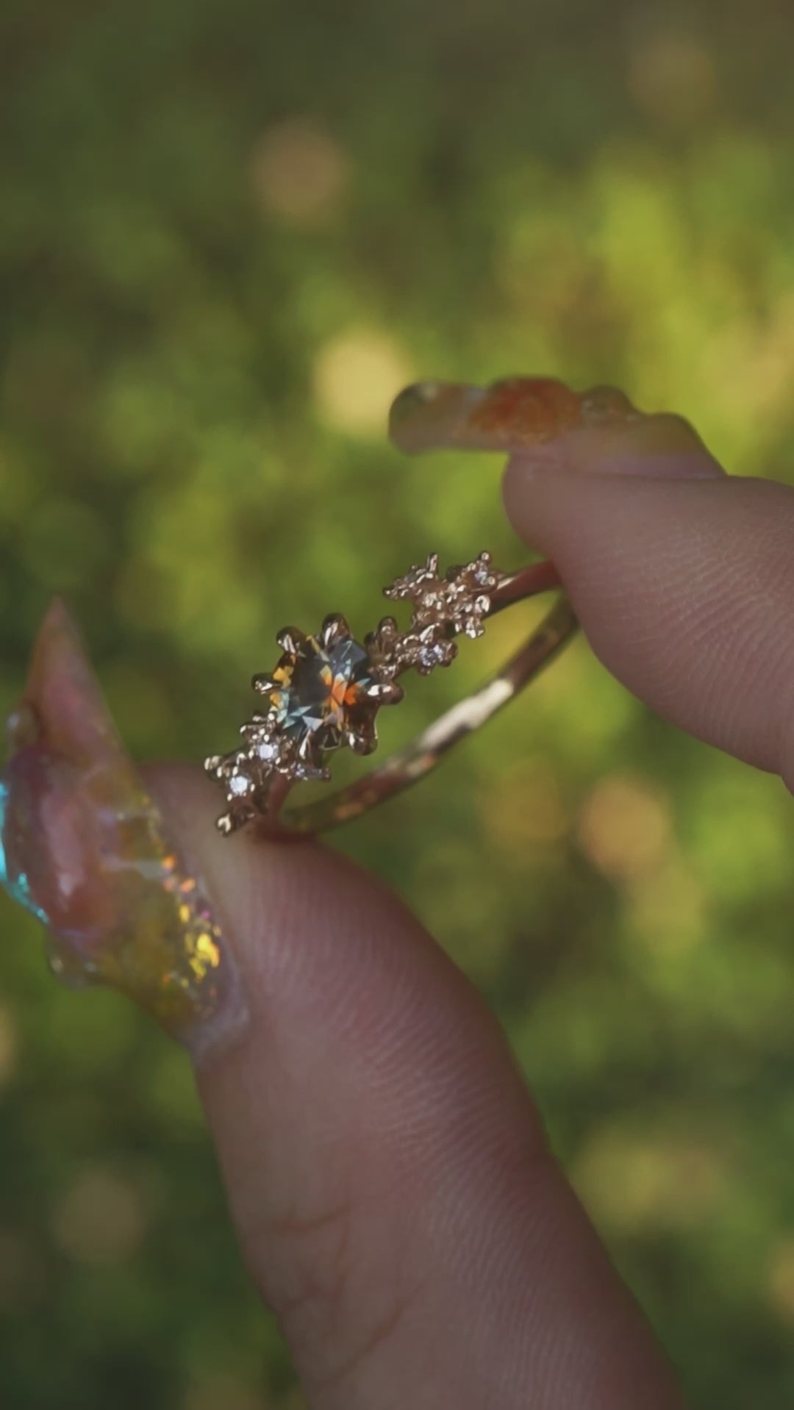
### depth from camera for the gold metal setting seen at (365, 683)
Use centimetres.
10.9 centimetres

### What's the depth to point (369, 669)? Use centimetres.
10.9 centimetres

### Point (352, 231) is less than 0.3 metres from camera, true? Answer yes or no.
yes

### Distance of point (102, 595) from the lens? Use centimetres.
15.1 centimetres

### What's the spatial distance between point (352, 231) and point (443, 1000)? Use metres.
0.059 metres

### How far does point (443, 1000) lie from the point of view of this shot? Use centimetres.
12.1 centimetres

